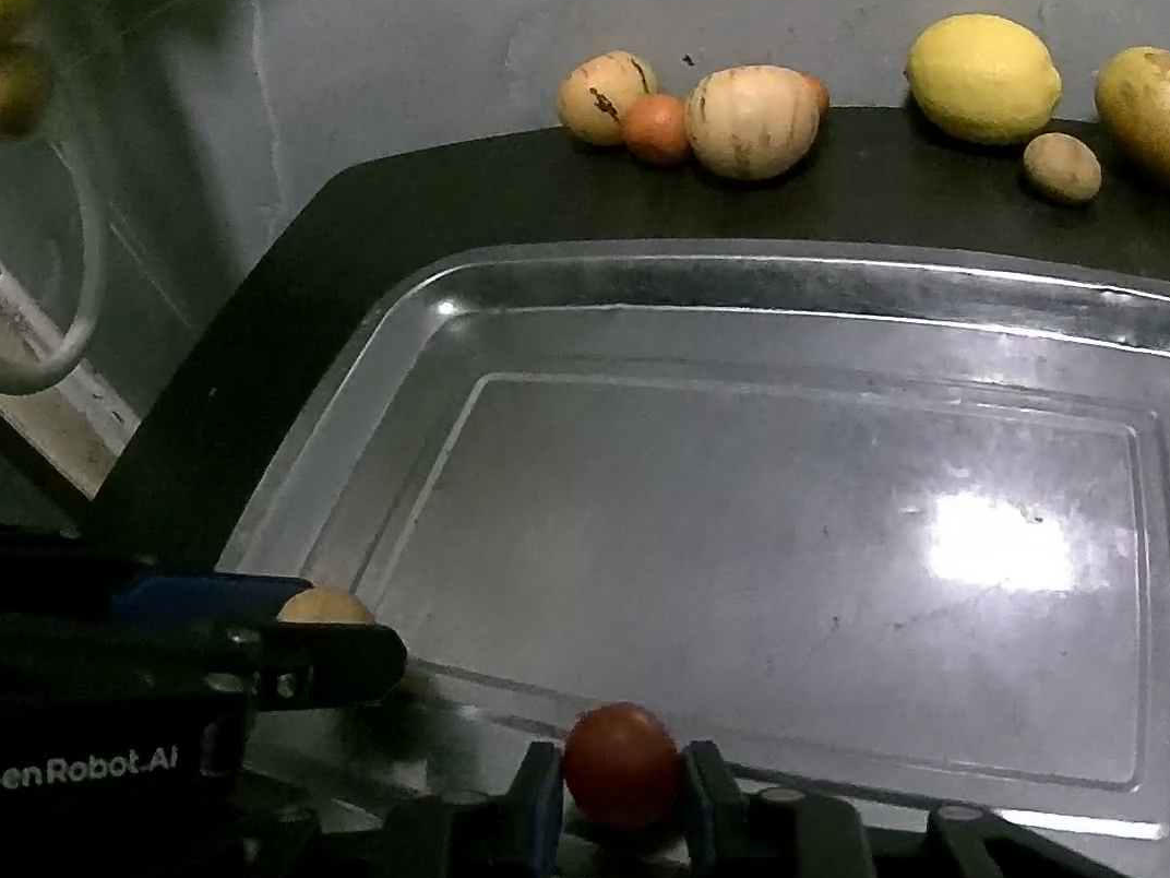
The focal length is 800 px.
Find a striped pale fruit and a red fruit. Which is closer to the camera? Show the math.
Striped pale fruit: pixel (753, 121), depth ≈ 22.8 cm
Red fruit: pixel (622, 766), depth ≈ 12.8 cm
Compare the depths: 12.8 < 22.8
Closer to the camera: red fruit
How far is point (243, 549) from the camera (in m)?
0.20
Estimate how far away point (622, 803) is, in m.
0.13
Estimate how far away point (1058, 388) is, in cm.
19.2
